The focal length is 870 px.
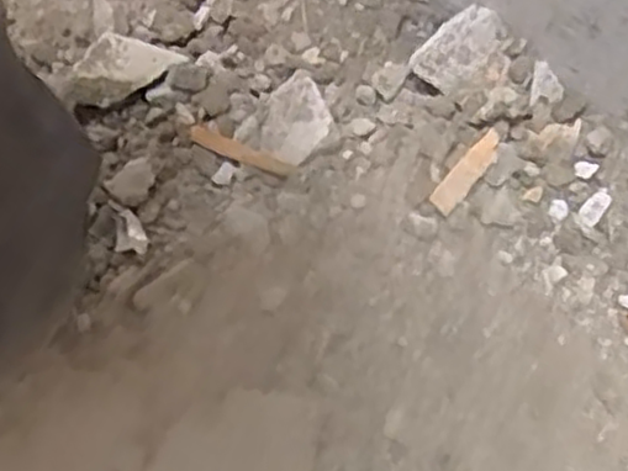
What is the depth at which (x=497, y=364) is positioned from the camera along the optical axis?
535mm

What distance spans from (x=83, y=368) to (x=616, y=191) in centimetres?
34.6

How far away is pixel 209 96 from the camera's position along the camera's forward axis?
0.576 metres

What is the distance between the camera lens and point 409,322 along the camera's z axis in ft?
1.772

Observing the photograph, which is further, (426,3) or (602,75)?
(426,3)

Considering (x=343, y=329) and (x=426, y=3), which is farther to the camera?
(x=426, y=3)

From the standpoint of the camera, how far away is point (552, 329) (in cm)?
53.8

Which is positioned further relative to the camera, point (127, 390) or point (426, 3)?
point (426, 3)

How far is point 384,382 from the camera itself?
20.77 inches

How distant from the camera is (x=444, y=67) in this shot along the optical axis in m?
0.547

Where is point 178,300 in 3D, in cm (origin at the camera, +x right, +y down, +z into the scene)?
(-8.3, 3.9, 53.6)

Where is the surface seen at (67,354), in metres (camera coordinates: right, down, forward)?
(-0.148, 0.071, 0.531)

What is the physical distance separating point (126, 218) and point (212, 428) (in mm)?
138

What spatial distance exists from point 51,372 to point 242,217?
0.489ft

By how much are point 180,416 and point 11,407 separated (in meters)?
0.095

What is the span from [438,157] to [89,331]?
243mm

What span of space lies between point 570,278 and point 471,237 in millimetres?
66

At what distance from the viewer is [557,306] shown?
1.771 feet

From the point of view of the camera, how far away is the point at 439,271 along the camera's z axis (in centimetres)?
54.8

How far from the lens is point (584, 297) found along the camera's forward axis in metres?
0.537

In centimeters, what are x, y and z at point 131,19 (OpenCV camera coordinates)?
(-12.9, -15.3, 61.7)
